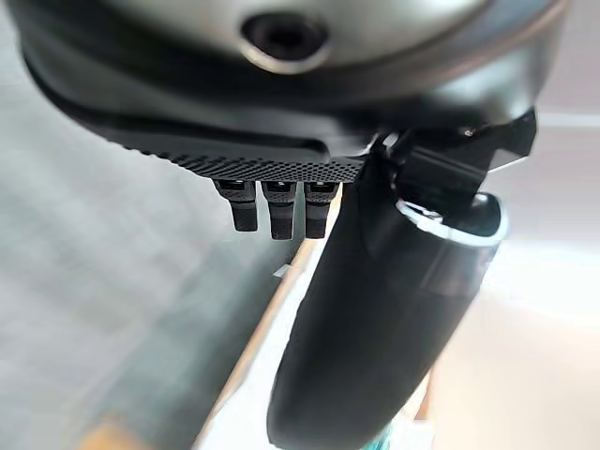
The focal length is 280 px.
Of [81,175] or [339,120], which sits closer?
[339,120]

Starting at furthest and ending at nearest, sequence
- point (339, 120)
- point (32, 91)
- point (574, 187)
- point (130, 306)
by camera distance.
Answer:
point (574, 187), point (130, 306), point (32, 91), point (339, 120)

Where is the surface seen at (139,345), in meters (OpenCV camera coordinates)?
(-0.519, 0.326, 0.846)

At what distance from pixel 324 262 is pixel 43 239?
30.16 inches

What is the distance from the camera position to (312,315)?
7.3 centimetres

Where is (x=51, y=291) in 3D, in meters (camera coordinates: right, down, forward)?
(-0.578, 0.122, 0.622)

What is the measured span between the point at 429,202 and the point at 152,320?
990 millimetres

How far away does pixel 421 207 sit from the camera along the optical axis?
6.6 cm

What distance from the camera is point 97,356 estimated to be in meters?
0.746

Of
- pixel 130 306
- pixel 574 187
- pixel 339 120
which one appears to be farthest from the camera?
pixel 574 187

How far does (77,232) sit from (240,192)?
697 millimetres

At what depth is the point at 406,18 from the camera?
39 millimetres

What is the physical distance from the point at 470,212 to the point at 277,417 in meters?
0.075

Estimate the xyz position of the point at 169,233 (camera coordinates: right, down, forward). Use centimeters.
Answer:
(-42.8, -0.6, 84.4)

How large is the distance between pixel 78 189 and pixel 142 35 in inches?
30.03

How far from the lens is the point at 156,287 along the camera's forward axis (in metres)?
0.849

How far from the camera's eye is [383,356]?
0.216 ft

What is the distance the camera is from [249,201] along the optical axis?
0.562 feet

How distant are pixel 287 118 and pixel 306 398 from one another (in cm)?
6.8

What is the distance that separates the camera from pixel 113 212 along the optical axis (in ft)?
2.280

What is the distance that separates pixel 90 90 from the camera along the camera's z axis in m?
0.047

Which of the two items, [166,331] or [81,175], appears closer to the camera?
[81,175]

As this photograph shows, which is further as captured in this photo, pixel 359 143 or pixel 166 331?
pixel 166 331
